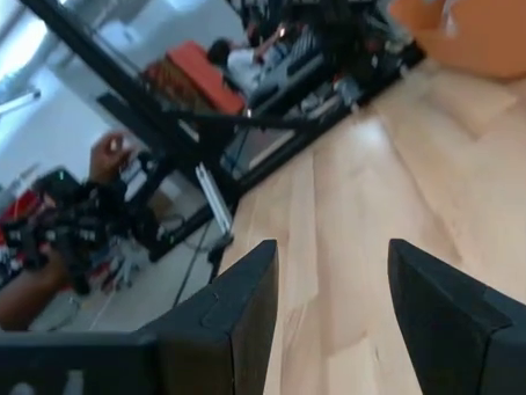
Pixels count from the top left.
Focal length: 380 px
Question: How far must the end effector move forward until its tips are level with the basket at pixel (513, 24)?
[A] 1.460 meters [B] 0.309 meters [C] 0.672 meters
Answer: B

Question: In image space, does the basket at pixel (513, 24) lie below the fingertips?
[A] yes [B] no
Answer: B

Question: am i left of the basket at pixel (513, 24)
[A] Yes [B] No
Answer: A

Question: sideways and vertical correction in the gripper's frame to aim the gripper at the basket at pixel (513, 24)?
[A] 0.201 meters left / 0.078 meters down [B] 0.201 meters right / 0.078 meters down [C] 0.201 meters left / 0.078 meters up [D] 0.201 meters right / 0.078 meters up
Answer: D

